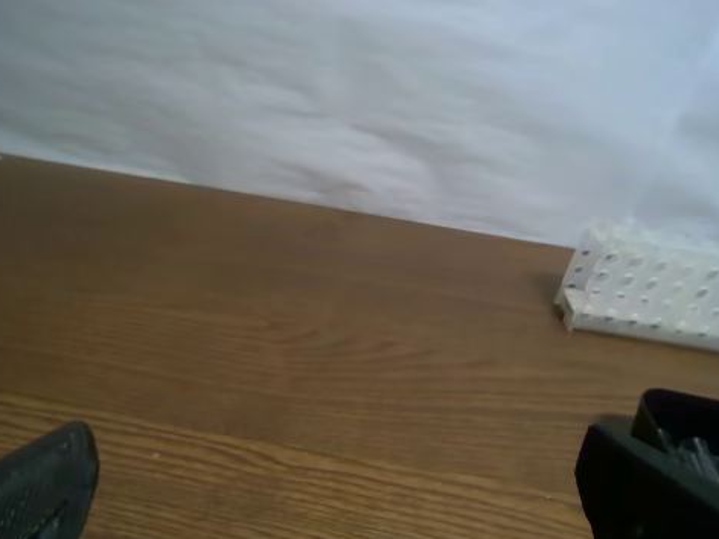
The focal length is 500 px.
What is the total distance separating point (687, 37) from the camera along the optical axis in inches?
20.61

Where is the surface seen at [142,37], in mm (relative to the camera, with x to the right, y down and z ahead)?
(-252, -269, 558)

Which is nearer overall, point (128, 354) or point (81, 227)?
point (128, 354)

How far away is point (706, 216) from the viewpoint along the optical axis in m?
0.605

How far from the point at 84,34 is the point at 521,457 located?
63.1cm

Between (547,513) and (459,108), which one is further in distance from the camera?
(459,108)

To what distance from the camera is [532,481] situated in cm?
31.1

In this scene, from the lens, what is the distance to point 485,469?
0.314 m

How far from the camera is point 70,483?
87 mm

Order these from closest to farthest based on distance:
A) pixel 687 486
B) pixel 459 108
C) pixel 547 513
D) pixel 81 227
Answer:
pixel 687 486
pixel 547 513
pixel 81 227
pixel 459 108

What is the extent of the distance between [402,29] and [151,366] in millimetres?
427

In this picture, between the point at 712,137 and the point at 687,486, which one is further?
the point at 712,137

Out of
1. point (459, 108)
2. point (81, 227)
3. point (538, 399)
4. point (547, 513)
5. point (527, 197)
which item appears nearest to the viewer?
point (547, 513)

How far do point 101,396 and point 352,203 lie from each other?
39.5 cm

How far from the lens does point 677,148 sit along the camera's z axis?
57.3cm

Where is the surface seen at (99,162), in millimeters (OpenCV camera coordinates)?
(-345, -143, 636)

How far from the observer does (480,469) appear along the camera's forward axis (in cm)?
31.3

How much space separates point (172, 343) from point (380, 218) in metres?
0.335

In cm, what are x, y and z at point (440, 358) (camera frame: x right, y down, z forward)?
(6.5, 7.2, 40.3)

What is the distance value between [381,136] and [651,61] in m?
0.294

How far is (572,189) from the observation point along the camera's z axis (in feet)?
1.976

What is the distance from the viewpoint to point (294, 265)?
496mm

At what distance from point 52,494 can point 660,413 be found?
0.367m
